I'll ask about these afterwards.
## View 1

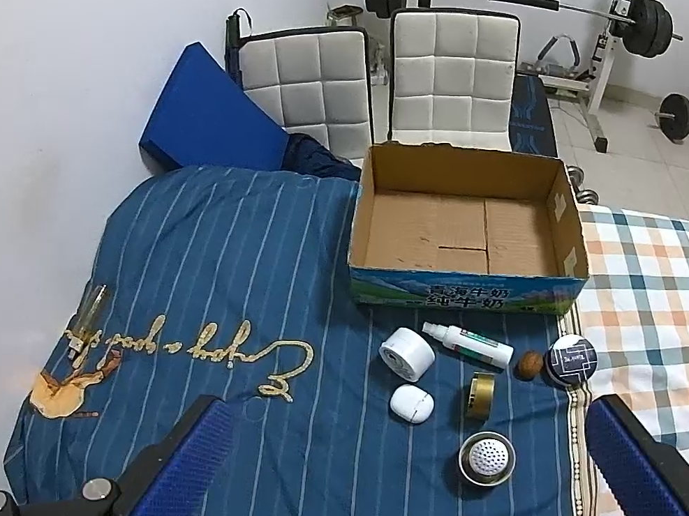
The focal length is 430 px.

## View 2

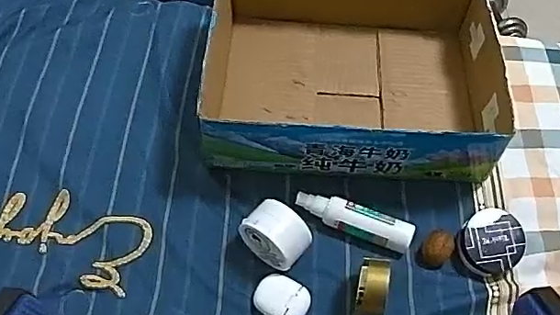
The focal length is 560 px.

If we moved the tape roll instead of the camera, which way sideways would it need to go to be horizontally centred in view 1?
left

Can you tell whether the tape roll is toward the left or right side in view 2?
right

